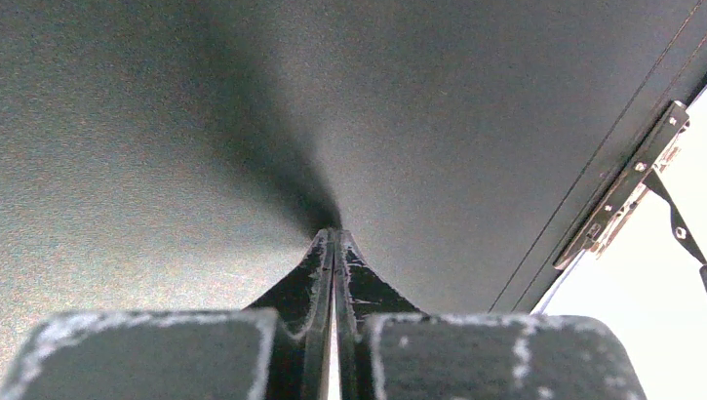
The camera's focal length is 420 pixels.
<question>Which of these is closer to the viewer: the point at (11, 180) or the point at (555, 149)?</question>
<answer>the point at (11, 180)</answer>
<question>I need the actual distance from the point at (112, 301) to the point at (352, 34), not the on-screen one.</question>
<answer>roughly 10.7 cm</answer>
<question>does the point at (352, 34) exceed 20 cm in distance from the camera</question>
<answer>no</answer>
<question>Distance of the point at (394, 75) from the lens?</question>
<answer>roughly 12.8 cm</answer>
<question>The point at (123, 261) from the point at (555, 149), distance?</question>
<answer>roughly 17.1 cm</answer>
